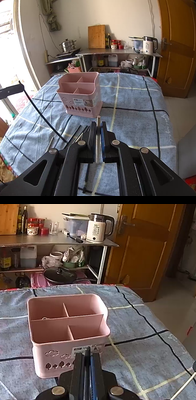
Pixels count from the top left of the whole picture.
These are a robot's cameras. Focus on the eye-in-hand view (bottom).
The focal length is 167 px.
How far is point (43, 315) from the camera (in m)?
0.336
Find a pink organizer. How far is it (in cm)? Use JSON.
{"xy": [67, 326], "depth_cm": 32.2}
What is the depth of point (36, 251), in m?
1.412
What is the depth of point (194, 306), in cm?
230.6
